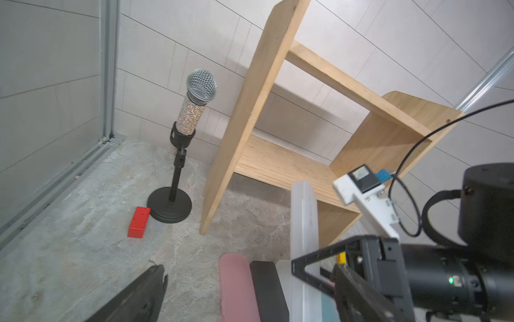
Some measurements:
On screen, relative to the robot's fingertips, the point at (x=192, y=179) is higher.
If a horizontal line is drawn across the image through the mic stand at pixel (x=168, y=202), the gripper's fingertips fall below it.
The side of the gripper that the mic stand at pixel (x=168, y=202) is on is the left.
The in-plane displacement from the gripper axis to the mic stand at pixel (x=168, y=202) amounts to 20 centimeters to the left and 19 centimeters down.
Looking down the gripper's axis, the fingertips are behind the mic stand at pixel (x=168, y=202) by 31 centimeters.
